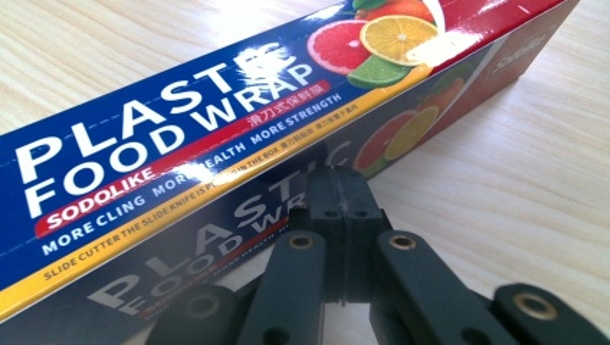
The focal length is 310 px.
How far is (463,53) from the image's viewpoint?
9.7 centimetres

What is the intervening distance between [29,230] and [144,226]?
0.024 meters

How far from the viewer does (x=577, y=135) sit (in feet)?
0.532

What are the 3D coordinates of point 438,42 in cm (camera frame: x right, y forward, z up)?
(4.3, 9.9, 4.1)

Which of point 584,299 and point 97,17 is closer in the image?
point 584,299

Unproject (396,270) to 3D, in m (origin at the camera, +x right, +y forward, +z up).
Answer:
(0.017, 0.058, -0.019)

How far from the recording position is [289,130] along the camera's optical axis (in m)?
0.081

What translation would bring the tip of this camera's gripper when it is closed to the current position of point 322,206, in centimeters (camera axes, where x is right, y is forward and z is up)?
(-0.4, -3.8, -0.2)

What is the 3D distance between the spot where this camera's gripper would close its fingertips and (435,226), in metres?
0.053

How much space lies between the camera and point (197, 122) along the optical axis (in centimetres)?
8.2

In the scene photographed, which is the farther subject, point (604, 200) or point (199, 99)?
point (604, 200)

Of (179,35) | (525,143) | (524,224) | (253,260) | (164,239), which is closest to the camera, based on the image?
(164,239)

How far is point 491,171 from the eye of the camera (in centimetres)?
14.8

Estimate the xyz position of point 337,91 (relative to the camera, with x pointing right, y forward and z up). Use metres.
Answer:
(0.009, 0.088, 0.023)

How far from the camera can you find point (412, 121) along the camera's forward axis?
110mm

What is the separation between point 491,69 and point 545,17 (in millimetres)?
26

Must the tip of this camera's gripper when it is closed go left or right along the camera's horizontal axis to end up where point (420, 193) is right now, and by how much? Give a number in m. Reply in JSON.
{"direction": "right", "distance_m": 0.043}

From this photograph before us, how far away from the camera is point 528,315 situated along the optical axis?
0.161 ft

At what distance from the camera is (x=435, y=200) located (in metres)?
0.139

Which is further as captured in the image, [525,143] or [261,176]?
[525,143]

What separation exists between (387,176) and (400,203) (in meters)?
0.014

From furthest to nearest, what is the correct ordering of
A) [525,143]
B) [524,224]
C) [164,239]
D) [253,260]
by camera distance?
[525,143]
[524,224]
[253,260]
[164,239]

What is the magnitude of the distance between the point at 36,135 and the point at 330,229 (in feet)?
0.258

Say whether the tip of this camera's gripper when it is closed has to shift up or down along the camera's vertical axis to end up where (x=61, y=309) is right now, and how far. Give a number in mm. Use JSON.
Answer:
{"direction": "down", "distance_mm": 22}

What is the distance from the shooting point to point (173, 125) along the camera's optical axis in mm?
81
